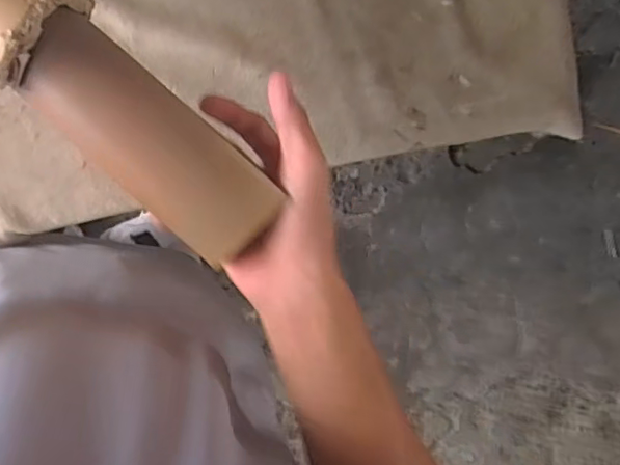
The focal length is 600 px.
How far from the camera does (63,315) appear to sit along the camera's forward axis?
1.207 ft

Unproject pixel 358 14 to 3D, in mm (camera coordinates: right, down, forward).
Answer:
(43, -205, 567)

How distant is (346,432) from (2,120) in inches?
15.63

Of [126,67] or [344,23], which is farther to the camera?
[344,23]

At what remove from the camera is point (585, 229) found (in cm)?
153.4

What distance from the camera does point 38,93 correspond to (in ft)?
1.03

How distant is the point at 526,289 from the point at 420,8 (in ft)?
3.50

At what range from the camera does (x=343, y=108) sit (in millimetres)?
577

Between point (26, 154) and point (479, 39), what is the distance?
1.431ft

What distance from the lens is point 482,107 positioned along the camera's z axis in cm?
61.1

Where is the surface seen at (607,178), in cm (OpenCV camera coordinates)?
(65.8, -13.3, 153.2)

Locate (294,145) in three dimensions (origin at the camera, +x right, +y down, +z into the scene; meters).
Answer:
(-0.010, -0.049, 0.336)

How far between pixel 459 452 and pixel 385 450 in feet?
4.06

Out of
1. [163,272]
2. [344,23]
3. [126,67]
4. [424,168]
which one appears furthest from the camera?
[424,168]

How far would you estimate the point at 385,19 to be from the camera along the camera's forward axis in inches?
22.61

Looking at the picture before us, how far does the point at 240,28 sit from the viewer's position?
1.786ft

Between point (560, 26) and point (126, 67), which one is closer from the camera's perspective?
point (126, 67)

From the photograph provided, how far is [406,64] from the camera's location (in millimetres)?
585

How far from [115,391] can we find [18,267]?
0.21 m

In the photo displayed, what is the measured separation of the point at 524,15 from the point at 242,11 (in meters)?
0.27

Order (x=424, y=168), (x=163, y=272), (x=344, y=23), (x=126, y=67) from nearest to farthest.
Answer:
(x=126, y=67) → (x=163, y=272) → (x=344, y=23) → (x=424, y=168)

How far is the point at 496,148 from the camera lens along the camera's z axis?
1464 mm
